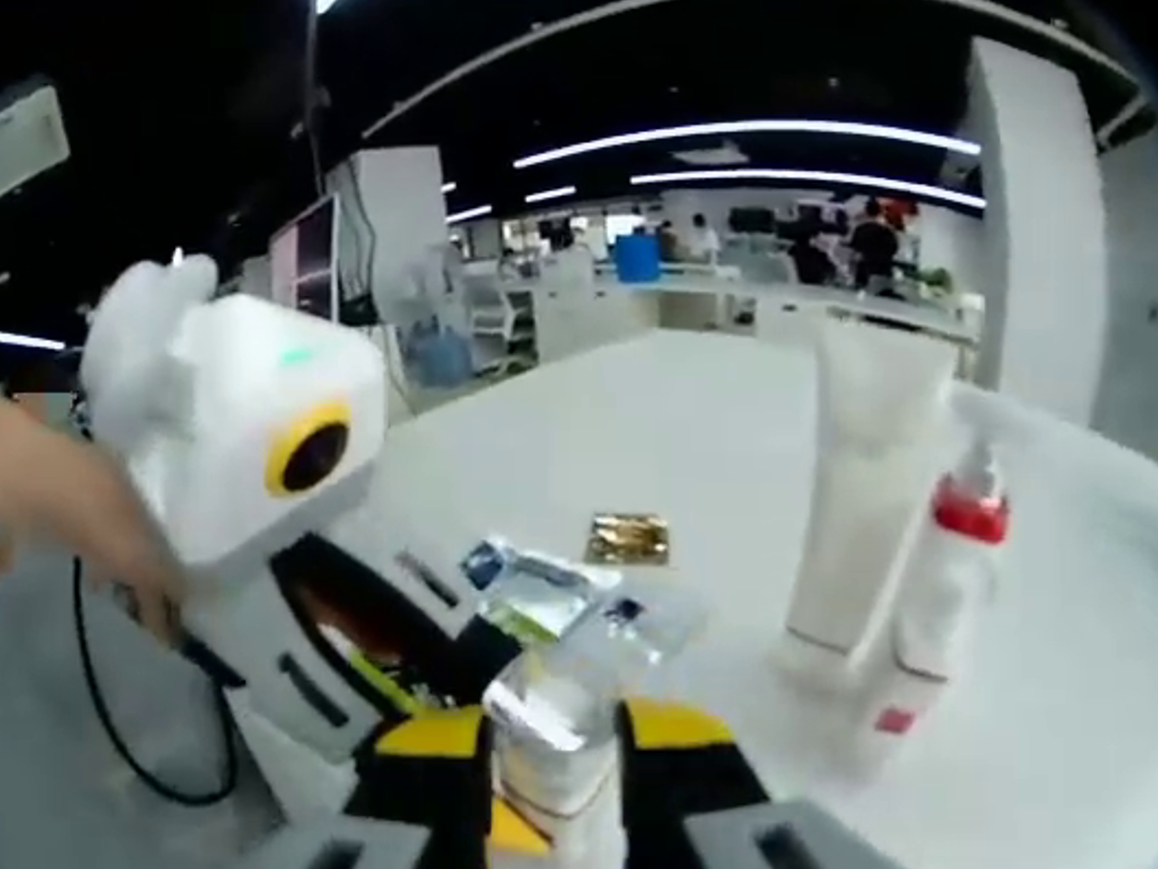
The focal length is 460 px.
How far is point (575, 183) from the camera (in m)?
4.582
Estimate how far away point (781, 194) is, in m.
3.882
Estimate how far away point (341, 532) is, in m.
0.141
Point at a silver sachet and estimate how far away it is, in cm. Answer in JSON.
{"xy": [536, 584], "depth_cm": 32.3}
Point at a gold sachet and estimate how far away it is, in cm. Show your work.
Pixel: (628, 538)
Endpoints: (588, 538), (670, 538)
Apparent span = 670 - 588 = 82 px
Real span ~ 6.5 cm
Distance = focal length * real span / apparent span = 460 * 6.5 / 82 = 36.5 cm
